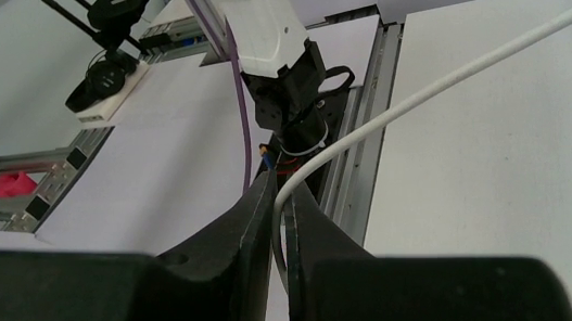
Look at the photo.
- longest side of the headphones seen at (106, 76) (centimetres): 15.0
